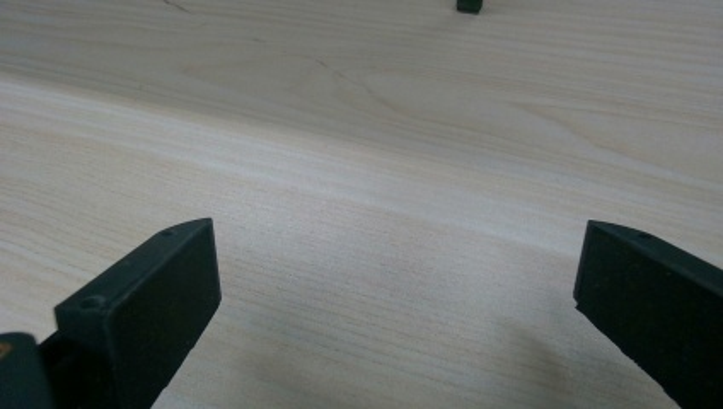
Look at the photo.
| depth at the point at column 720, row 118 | 21.2 cm |
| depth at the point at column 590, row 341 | 14.1 cm |
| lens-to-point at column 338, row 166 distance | 19.3 cm |
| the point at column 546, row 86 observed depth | 23.2 cm |
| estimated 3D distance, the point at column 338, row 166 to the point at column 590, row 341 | 13.4 cm |
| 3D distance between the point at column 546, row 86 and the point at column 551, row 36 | 6.1 cm |
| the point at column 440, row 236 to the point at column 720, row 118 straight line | 18.7 cm |
